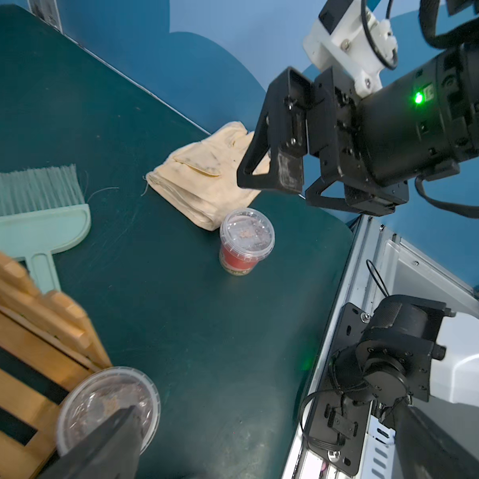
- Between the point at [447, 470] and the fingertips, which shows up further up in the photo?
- The fingertips
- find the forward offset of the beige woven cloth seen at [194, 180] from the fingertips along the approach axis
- Roughly 345 millimetres
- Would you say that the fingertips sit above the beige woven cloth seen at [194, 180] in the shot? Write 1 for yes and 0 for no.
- 0
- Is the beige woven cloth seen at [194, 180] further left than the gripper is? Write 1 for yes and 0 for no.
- 1
